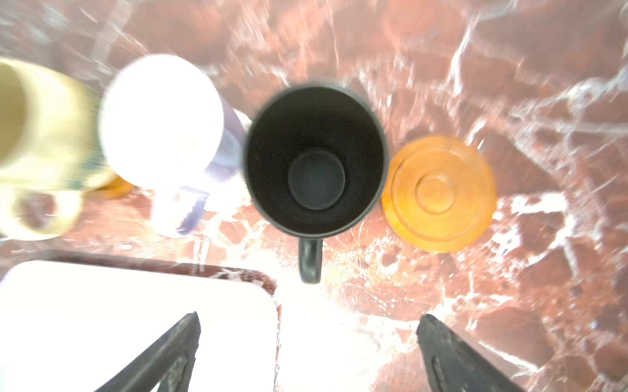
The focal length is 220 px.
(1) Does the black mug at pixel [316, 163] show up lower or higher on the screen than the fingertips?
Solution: The black mug at pixel [316, 163] is higher in the photo.
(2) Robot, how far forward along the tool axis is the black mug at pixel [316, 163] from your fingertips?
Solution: Roughly 6.4in ahead of the tips.
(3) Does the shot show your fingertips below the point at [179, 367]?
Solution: No.
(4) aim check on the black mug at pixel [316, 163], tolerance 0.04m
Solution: yes
